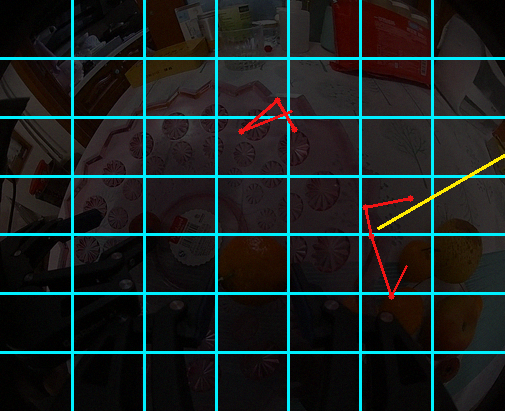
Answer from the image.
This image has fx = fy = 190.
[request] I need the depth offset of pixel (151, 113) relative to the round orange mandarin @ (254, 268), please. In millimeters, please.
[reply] 65 mm, approximately.
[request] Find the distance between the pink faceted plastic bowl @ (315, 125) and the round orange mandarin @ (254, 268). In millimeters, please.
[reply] Roughly 109 mm in a straight line.
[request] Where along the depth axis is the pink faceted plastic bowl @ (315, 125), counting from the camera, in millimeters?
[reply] Roughly 129 mm.
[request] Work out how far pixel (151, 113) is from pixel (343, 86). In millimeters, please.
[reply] About 283 mm apart.
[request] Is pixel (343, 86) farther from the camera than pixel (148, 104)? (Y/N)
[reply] Y
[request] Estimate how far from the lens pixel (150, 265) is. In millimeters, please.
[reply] Pixel (150, 265) sits about 166 mm away.
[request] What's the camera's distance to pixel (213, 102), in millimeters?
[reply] That's 162 mm.
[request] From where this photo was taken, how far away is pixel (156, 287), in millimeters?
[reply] Close to 156 mm.
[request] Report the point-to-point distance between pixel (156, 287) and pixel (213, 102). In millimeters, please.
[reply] Looks like 185 mm.
